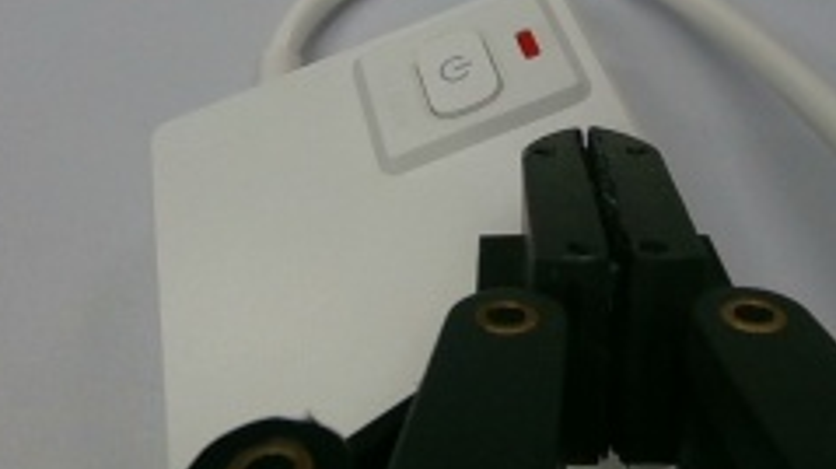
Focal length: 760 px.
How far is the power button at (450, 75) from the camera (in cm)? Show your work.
Actual span ~ 1.2 cm
Endpoints: (425, 84), (492, 62)
Span in pixels = sqrt((492 - 425)**2 + (84 - 62)**2) = 71 px
Depth = focal length * actual span / span in pixels = 760 * 1.2 / 71 = 12.8 cm
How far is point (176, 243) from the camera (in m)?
0.131
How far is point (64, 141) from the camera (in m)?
0.184
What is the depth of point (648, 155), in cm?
9.4
